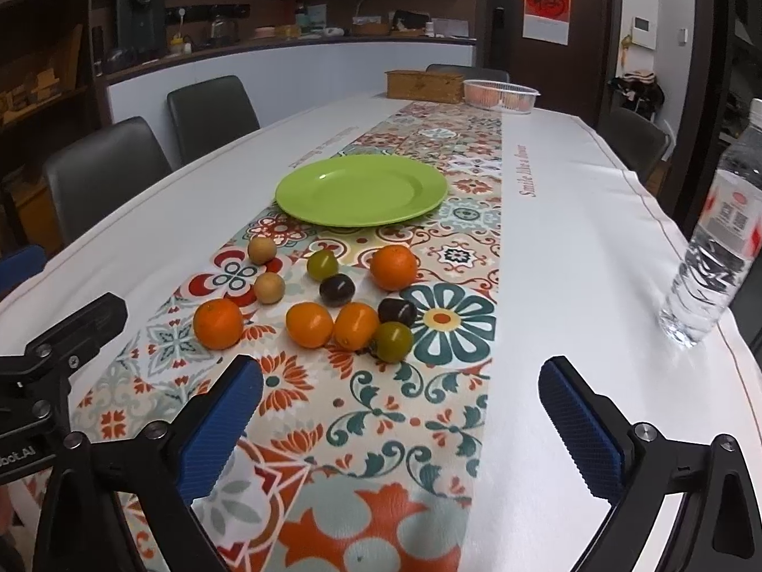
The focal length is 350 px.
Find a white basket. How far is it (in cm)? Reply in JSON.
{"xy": [484, 94], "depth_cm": 100.0}
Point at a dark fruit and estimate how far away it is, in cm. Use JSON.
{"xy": [391, 310], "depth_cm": 24.8}
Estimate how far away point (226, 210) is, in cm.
42.0
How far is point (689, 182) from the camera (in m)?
1.424
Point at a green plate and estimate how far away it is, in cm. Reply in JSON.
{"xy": [341, 190], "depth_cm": 44.9}
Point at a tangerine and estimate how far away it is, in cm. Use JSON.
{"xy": [217, 323], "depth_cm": 22.0}
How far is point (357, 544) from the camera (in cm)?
12.8
